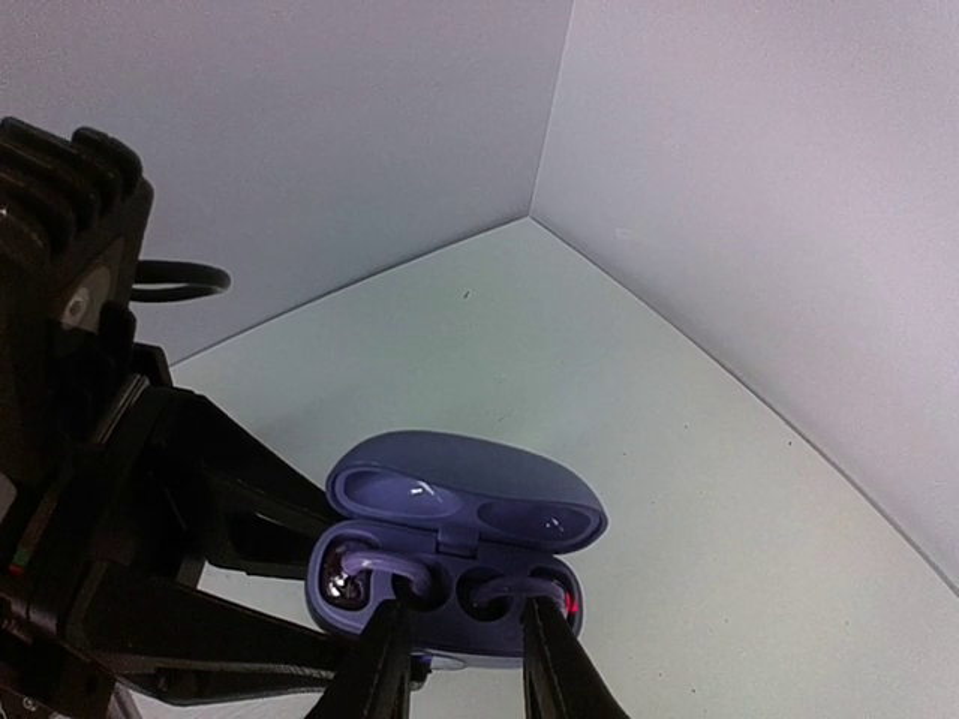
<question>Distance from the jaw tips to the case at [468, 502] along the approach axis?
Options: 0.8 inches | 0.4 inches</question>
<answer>0.8 inches</answer>
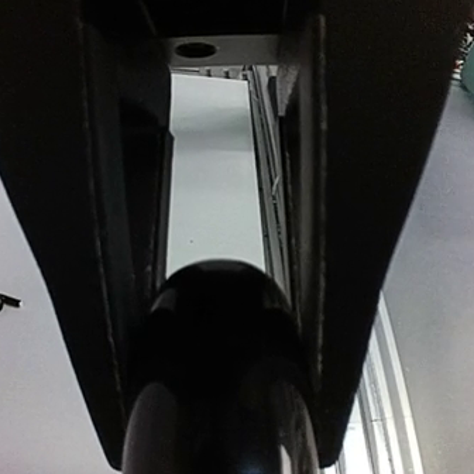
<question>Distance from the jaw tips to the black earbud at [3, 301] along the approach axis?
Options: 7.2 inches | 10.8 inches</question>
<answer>10.8 inches</answer>
